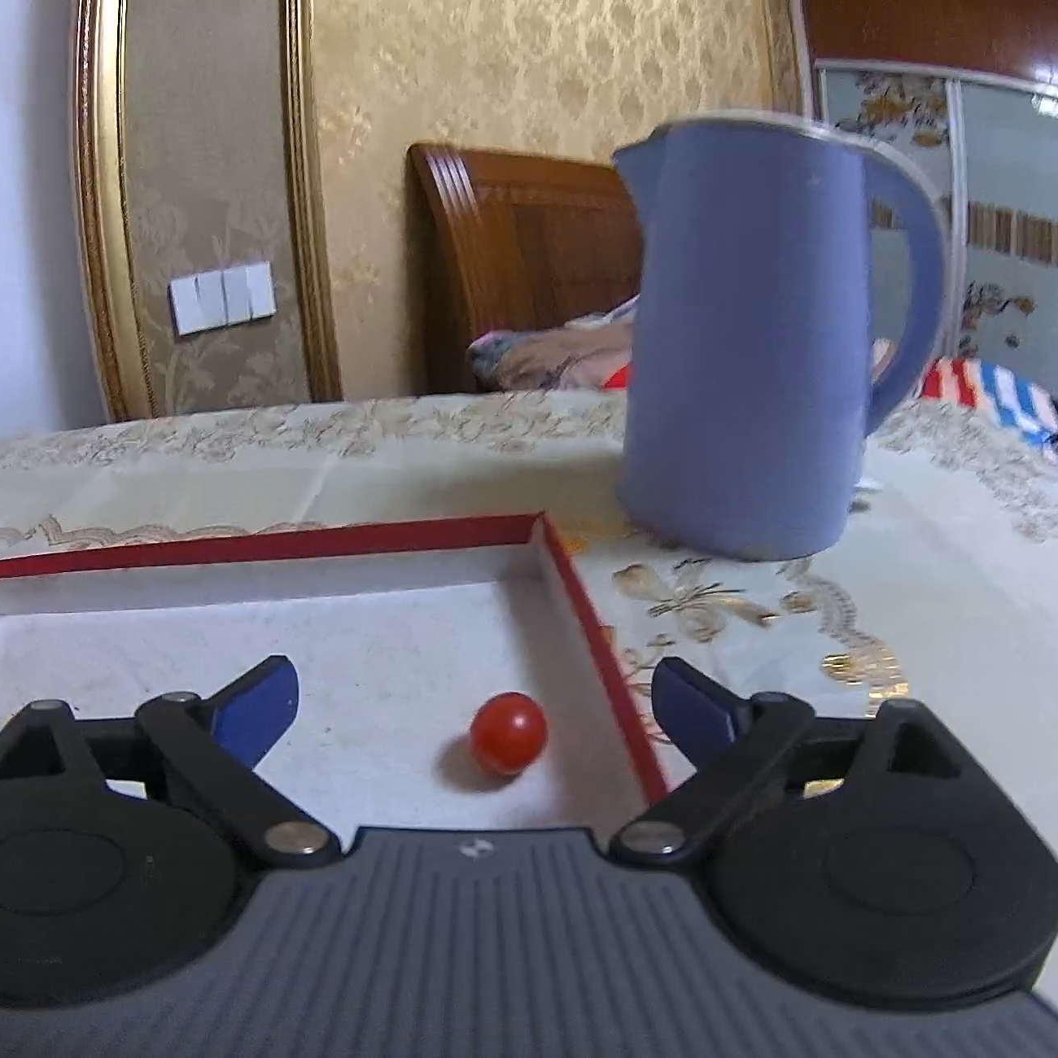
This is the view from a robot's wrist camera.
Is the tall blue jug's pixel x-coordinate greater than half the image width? yes
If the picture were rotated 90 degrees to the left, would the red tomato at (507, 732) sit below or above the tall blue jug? below
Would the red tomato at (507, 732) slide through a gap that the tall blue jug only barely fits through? yes
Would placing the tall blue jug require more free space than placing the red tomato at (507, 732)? yes
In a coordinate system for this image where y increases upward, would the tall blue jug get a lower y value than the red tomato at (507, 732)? no
